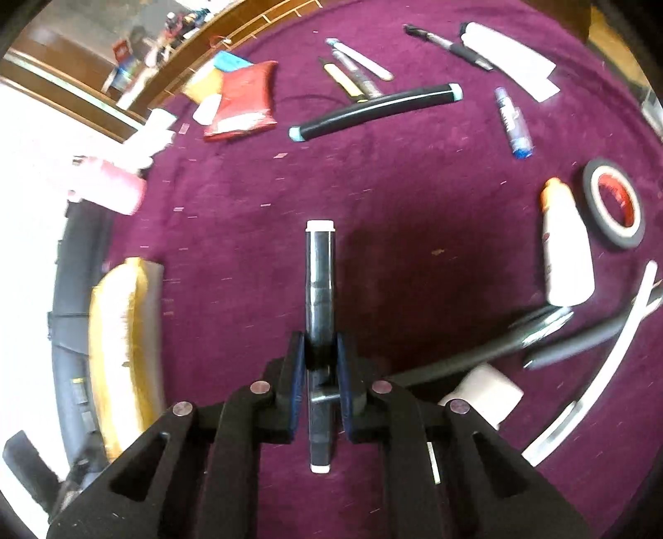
Where along the depth axis is the surface at <299, 488>, counting from the camera? Round it. Answer in a sentence.
It's roughly 14 cm from the lens.
Tell me if the surface at <190, 138> is farther away than the surface at <218, 377>. Reply YES or NO.
YES.
How far is the surface at <440, 82> located from the surface at <190, 138>? Round it. Tell me briefly.
~37 cm
the surface at <327, 384> vs the surface at <318, 136>, which is further away
Tell me briefly.
The surface at <318, 136>, by depth.
What's the depth to the surface at <503, 118>? Round it. Tell me briefly.
12 cm.
